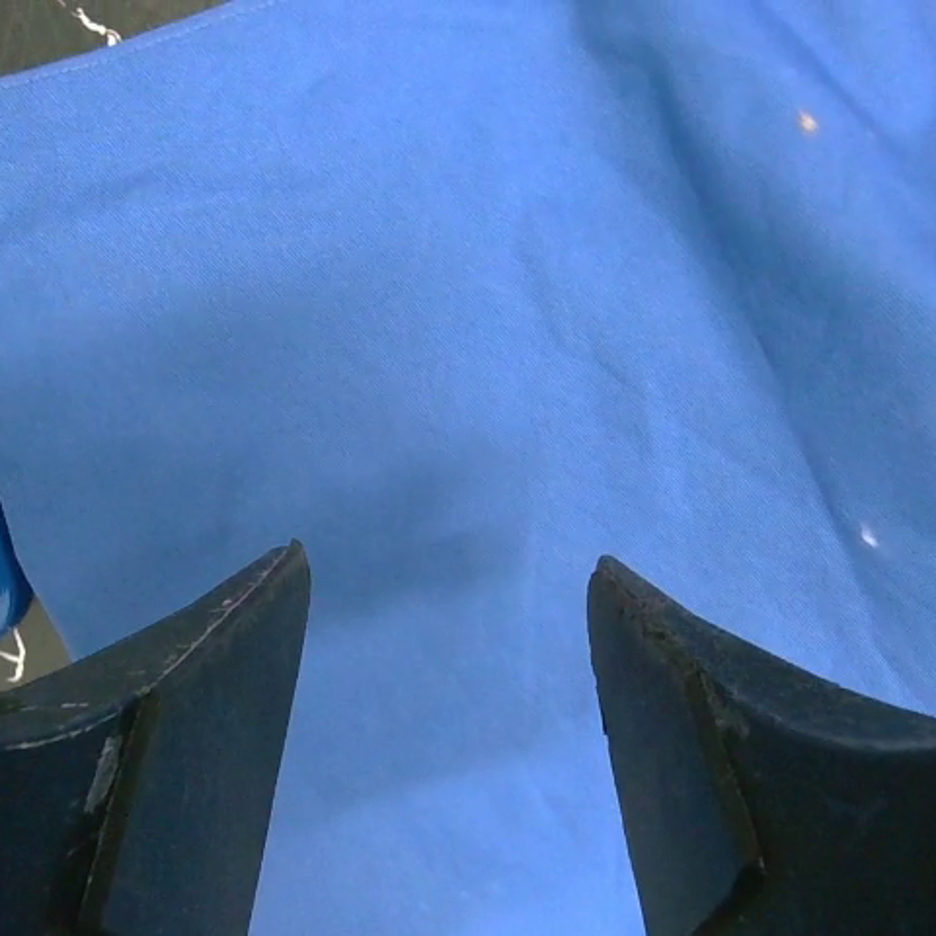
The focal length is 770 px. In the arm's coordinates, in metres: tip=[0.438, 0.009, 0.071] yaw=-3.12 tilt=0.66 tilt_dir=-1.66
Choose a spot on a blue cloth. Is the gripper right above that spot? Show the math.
Blue cloth: pixel (476, 297)
Where the gripper would land: (428, 499)
Error right in the image ≈ 0.012 m
Error up in the image ≈ 0.052 m
Image right, in the arm's axes = (cos(yaw), sin(yaw)) = (cos(-3.12), sin(-3.12)) = (-1.000, -0.022)
Image up, in the arm's axes = (-sin(yaw), cos(yaw)) = (0.022, -1.000)
Move = error right * image right + error up * image up = 0.012 * (-1.000, -0.022) + 0.052 * (0.022, -1.000) = (-0.011, -0.052) m
Target = tip + move = (0.438, 0.009) + (-0.011, -0.052) = (0.427, -0.043) m
Distance to move = sqrt((-0.011)^2 + (-0.052)^2) = 0.053 m
Lined up (within 0.02 m)? 0.053 >= 0.02, so no
